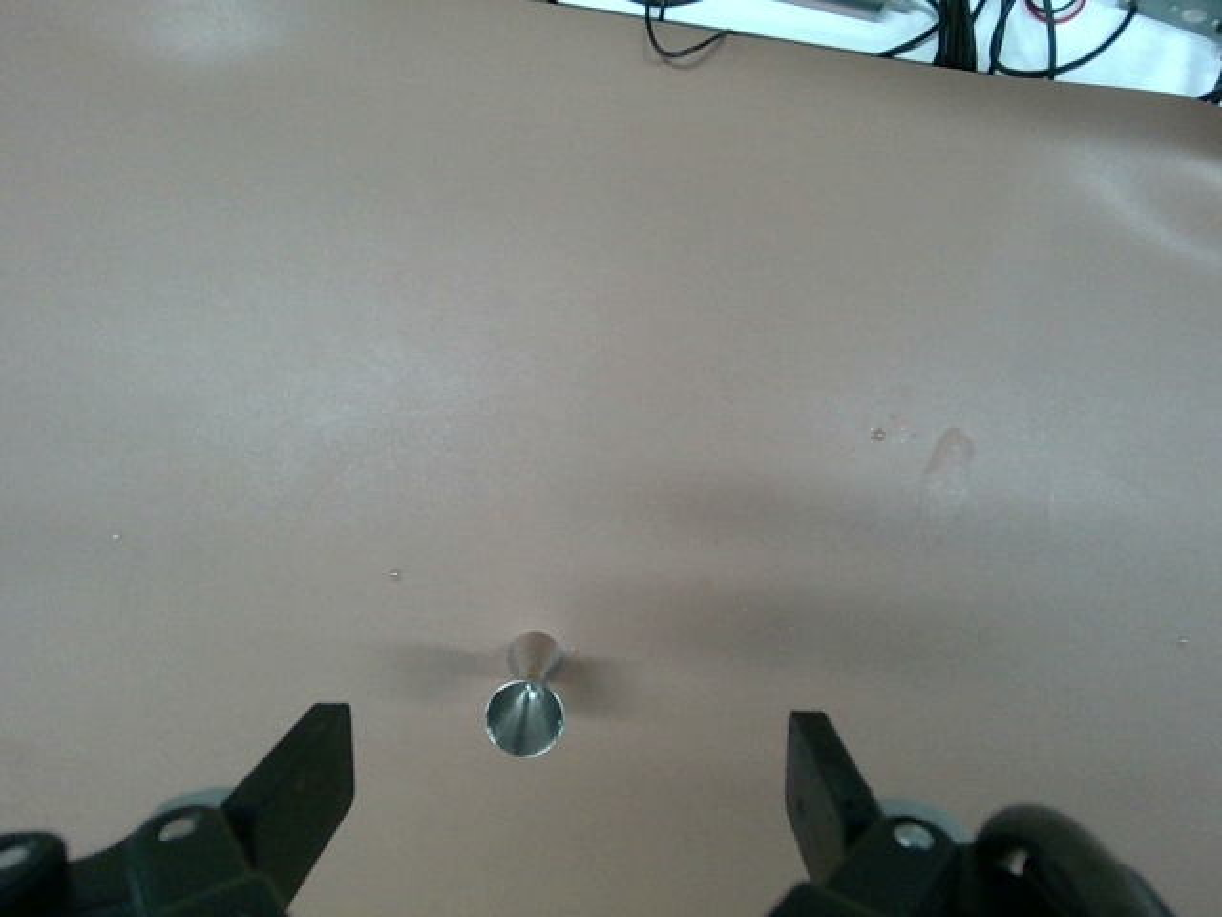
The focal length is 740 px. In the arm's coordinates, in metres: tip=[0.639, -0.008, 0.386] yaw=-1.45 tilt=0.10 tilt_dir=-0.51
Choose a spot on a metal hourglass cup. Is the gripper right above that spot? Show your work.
Metal hourglass cup: pixel (524, 707)
Spot straight below the gripper: (573, 546)
Gap right in the image ≈ -0.032 m
Gap up in the image ≈ -0.089 m
Image right, in the arm's axes = (cos(yaw), sin(yaw)) = (cos(-1.45), sin(-1.45)) = (0.121, -0.993)
Image up, in the arm's axes = (-sin(yaw), cos(yaw)) = (0.993, 0.121)
Move = gap right × image right + gap up × image up = -0.032 × (0.121, -0.993) + (-0.089) × (0.993, 0.121) = (-0.092, 0.021) m
New position = tip + move = (0.639, -0.008) + (-0.092, 0.021) = (0.547, 0.013) m
Length of the move = √((-0.092)² + 0.021²) = 0.094 m
Lined up (within 0.02 m)? 0.094 ≥ 0.02, so no
